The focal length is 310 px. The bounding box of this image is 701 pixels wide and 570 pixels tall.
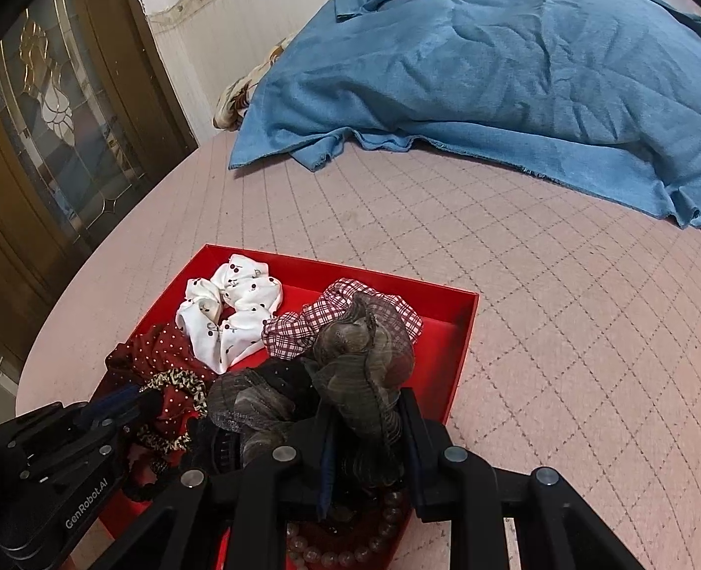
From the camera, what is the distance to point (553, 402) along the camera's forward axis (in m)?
0.142

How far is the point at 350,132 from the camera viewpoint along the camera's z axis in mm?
427

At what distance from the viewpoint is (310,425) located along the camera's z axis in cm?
8.6

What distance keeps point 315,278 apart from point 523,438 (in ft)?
0.571

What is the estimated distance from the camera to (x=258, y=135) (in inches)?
18.60

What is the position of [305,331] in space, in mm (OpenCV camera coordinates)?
(-26, 27, 177)

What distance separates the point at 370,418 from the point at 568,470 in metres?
0.132

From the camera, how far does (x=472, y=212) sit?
0.898ft

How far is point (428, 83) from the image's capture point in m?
0.333

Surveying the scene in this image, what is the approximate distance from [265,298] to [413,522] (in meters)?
0.172

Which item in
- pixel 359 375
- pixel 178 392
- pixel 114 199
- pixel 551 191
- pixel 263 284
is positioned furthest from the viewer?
pixel 114 199

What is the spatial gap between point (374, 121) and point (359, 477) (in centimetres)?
45.7

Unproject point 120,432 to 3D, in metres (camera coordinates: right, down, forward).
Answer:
(-0.127, 0.075, 0.115)

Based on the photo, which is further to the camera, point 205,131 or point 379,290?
point 205,131

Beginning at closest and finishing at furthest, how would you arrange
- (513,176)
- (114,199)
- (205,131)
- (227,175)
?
(513,176) < (227,175) < (114,199) < (205,131)

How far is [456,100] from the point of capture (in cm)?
33.3

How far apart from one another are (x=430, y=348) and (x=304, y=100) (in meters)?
0.434

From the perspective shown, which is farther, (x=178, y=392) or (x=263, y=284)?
(x=263, y=284)

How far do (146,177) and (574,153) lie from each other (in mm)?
1149

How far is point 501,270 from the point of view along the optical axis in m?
0.218

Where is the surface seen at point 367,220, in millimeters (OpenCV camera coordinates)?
(16, -63, 294)

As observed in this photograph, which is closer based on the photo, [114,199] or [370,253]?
[370,253]

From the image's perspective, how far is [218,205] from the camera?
0.397 metres
